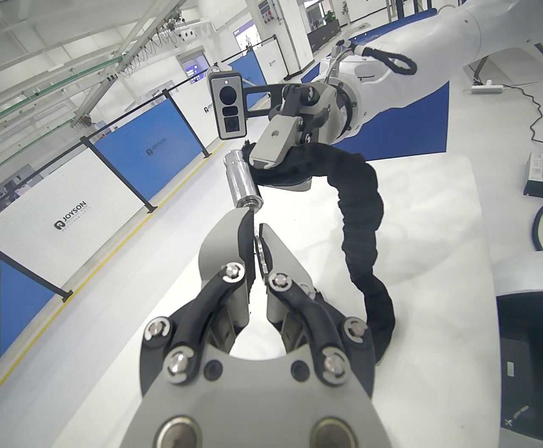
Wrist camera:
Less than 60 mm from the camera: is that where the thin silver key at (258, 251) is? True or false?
False.
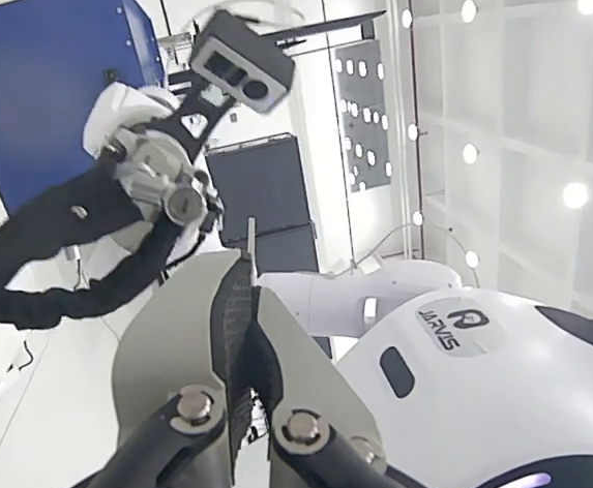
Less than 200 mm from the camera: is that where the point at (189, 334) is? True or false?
True.
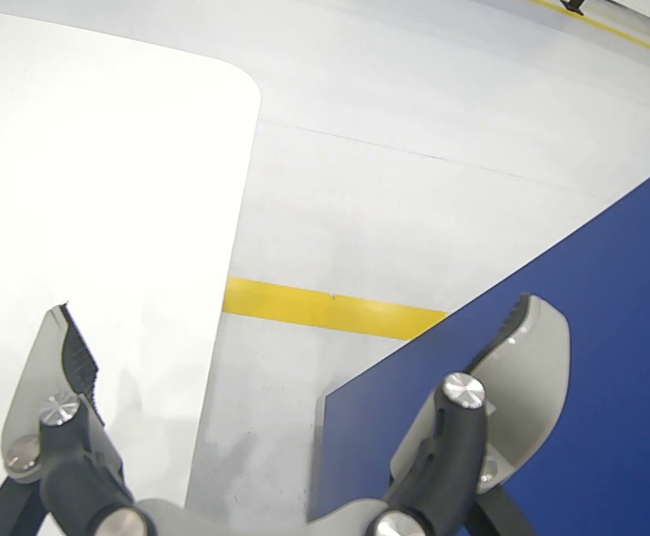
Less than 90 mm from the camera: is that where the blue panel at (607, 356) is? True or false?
False.
